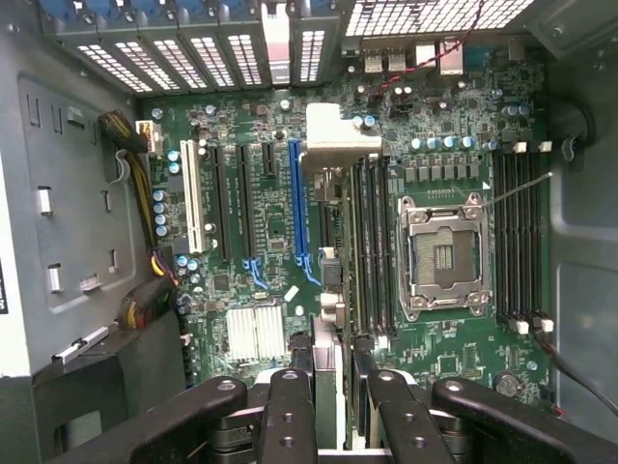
Taking depth into account, the point at (x=191, y=111) and the point at (x=25, y=394) are twenty-two centimetres apart.
The distance separating the point at (x=37, y=263) and the point at (x=60, y=156) is roughly six centimetres.
The point at (x=61, y=364) appears at a camera distance of eighteen centimetres.
